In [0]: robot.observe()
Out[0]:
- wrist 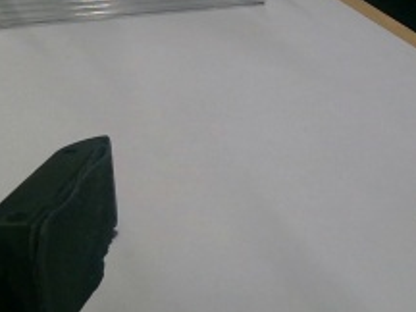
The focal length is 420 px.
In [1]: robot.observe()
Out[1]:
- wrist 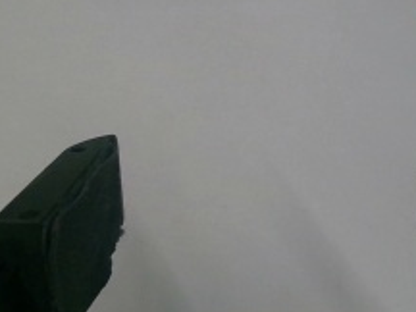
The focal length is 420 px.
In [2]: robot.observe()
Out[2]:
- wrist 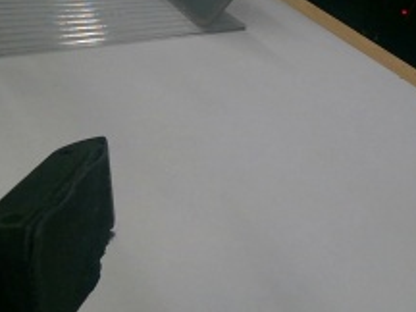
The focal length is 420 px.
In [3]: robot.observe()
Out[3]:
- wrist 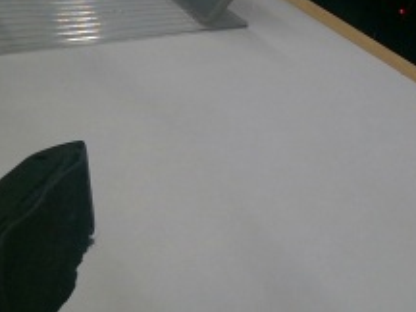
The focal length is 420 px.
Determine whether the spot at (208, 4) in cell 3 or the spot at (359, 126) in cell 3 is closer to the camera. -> The spot at (359, 126) in cell 3
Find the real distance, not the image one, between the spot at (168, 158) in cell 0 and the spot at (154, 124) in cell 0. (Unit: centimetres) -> 2.7 centimeters
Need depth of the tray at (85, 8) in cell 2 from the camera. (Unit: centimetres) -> 33.3 centimeters
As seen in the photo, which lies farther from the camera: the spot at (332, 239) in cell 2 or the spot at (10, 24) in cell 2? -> The spot at (10, 24) in cell 2
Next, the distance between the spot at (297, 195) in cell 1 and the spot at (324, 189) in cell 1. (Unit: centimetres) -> 1.6 centimeters
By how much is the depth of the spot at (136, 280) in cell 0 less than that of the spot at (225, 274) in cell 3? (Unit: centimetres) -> 3.2 centimeters
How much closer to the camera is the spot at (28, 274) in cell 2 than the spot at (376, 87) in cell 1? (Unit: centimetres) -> 19.7 centimeters
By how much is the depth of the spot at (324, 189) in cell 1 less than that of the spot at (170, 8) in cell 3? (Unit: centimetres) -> 19.4 centimeters
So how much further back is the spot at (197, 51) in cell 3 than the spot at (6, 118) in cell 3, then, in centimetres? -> 11.2 centimeters
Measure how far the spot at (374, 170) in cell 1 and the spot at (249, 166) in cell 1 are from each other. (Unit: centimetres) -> 7.1 centimeters
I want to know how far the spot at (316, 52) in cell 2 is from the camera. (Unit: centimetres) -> 41.7 centimeters
